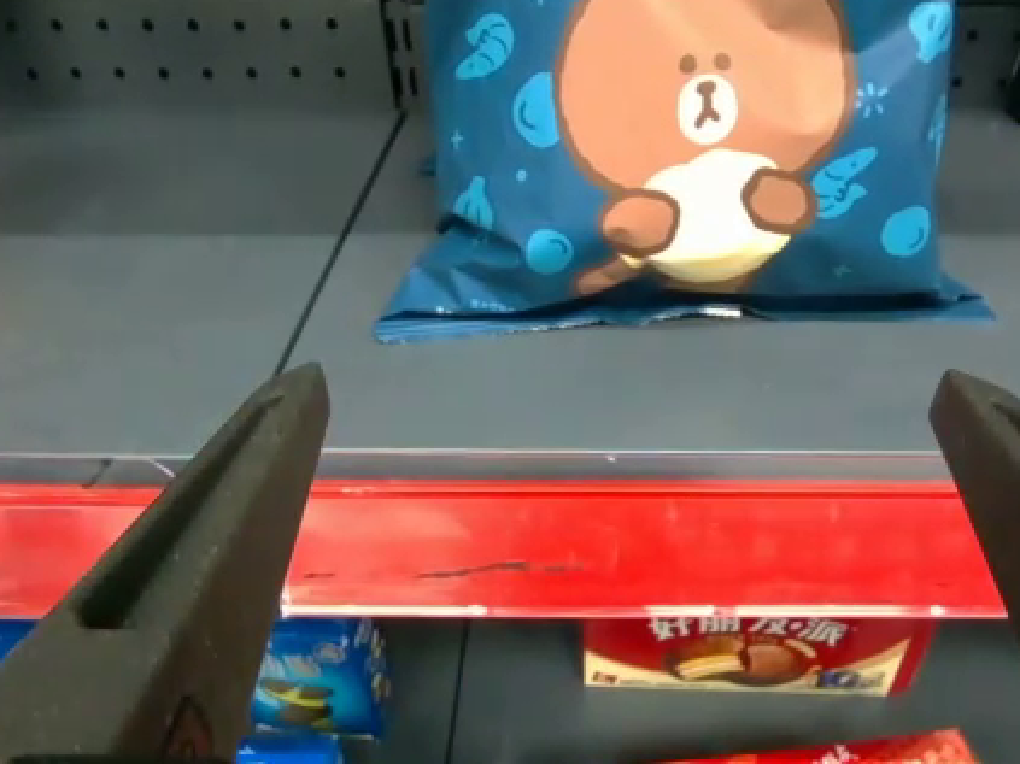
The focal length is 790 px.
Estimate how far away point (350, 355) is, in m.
0.271
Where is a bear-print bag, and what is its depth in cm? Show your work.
Pixel: (693, 126)
Edge pixels: (437, 161), (942, 138)
Size in pixels = sqrt((942 - 437)^2 + (161 - 138)^2) = 506 px
Real size ≈ 17.2 cm
Distance = focal length * real size / size in pixels = 790 * 17.2 / 506 = 26.9 cm
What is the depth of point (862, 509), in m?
0.232
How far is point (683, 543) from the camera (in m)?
0.237
